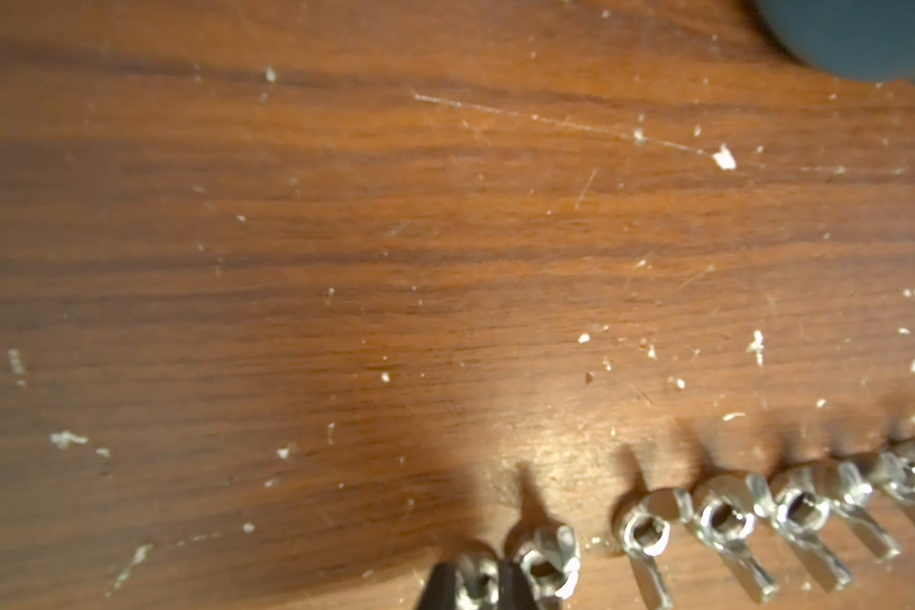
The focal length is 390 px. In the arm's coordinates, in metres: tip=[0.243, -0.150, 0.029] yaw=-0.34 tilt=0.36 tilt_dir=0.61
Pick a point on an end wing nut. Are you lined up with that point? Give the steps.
End wing nut: pixel (478, 582)
Going straight down, the gripper lands at: (462, 536)
Gap right in the image: about 0.004 m
Gap up in the image: about -0.010 m
Image right, in the arm's axes = (cos(yaw), sin(yaw)) = (cos(-0.34), sin(-0.34)) = (0.943, -0.333)
Image up, in the arm's axes = (-sin(yaw), cos(yaw)) = (0.333, 0.943)
Move = gap right * image right + gap up * image up = 0.004 * (0.943, -0.333) + (-0.010) * (0.333, 0.943) = (0.000, -0.011) m
New position = tip + move = (0.243, -0.150) + (0.000, -0.011) = (0.243, -0.161) m
Length of the move = sqrt(0.000^2 + (-0.011)^2) = 0.011 m
Lined up (within 0.02 m)? 0.011 < 0.02, so yes
